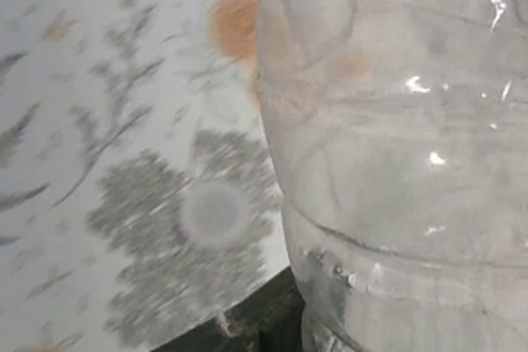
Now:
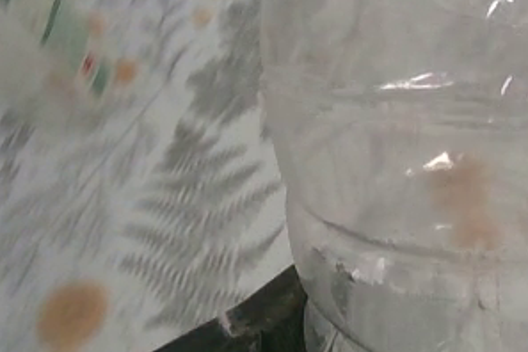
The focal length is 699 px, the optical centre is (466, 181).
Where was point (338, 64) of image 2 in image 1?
moved
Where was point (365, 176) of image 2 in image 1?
moved
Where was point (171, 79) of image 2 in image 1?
out of view
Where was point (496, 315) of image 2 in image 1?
moved
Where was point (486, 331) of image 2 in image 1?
moved
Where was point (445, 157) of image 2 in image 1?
moved
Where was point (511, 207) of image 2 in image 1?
moved
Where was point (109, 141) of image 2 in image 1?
out of view
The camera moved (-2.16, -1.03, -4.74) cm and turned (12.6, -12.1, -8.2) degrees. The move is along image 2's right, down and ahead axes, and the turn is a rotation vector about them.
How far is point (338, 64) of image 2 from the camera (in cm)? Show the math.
Same point in image 1: it moved, so can't triangulate
Estimated depth ≈ 7.3 cm
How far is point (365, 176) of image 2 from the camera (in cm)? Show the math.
Same point in image 1: it moved, so can't triangulate
Estimated depth ≈ 7.5 cm
